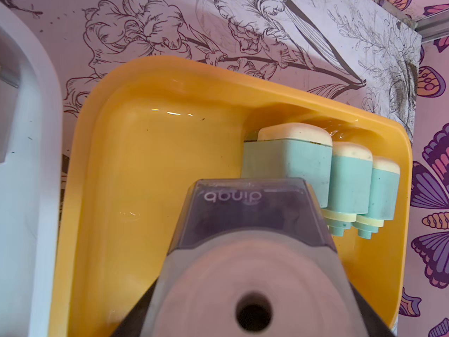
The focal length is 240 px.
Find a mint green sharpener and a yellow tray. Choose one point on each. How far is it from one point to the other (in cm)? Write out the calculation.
Mint green sharpener: pixel (385, 176), depth ≈ 23.9 cm
Yellow tray: pixel (170, 115), depth ≈ 20.3 cm
Gap across the image ≈ 21.2 cm
Depth gap = 23.9 - 20.3 = 3.6 cm
Distance = sqrt(gap across the image^2 + depth gap^2) = sqrt(21.2^2 + 3.6^2) = 21.5 cm
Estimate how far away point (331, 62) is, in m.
0.31
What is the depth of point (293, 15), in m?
0.27
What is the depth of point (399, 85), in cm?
39.6
